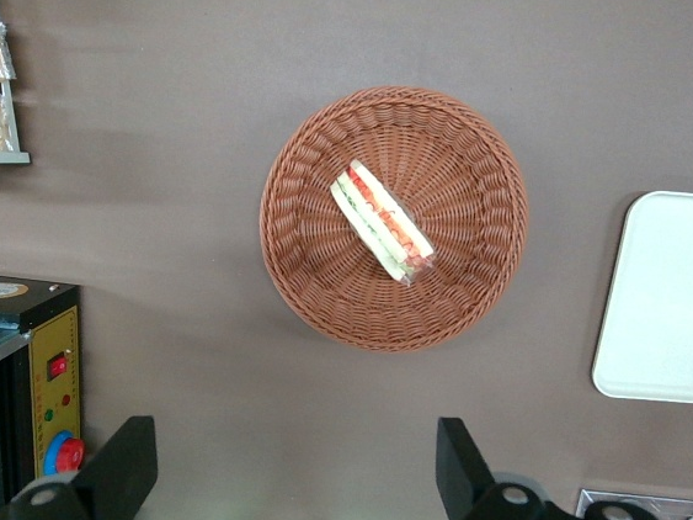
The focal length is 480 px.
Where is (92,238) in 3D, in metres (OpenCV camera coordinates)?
(-0.317, -0.027, 0.587)

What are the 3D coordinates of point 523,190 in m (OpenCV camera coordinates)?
(0.188, -0.074, 0.513)

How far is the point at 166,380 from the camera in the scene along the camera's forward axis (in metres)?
0.63

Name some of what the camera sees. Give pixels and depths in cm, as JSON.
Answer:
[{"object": "sandwich", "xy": [382, 221], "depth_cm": 48.9}, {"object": "round reddish-brown wicker basket", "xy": [480, 266], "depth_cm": 56.2}, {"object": "red button", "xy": [58, 366], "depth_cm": 55.5}, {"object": "cream tray", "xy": [671, 302], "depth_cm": 59.8}]

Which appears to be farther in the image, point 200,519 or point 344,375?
point 200,519

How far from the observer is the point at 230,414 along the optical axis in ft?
2.09

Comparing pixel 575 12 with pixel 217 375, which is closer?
pixel 575 12

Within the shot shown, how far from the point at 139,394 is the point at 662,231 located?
0.69 metres

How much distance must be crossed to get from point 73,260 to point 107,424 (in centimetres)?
23.1

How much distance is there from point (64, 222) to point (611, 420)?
75.1 cm

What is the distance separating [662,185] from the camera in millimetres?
570

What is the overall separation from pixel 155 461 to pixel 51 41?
573mm

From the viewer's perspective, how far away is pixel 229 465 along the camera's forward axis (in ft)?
2.15

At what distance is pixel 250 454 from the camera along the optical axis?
0.65m

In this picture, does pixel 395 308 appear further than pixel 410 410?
No

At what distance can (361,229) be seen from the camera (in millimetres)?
497

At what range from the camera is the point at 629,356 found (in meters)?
0.61

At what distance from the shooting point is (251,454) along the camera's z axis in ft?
2.13
